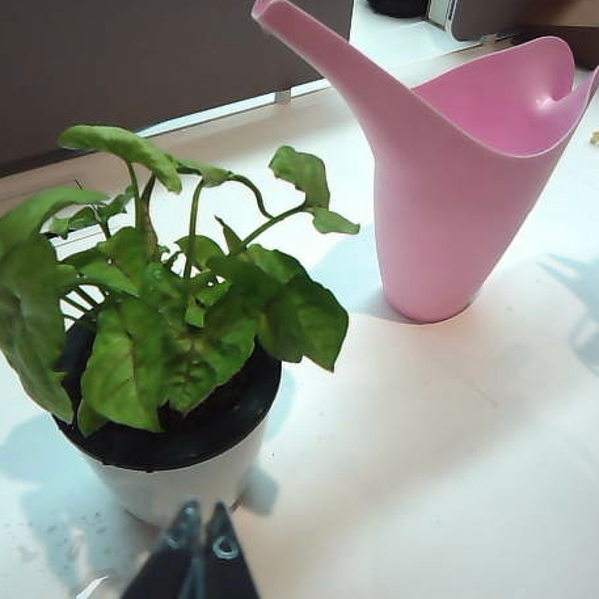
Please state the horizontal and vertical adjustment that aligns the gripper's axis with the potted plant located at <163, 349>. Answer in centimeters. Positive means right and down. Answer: (-3.5, 6.6)
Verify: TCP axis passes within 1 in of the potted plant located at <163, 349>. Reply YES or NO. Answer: NO
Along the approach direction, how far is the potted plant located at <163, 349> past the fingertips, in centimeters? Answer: 14.2
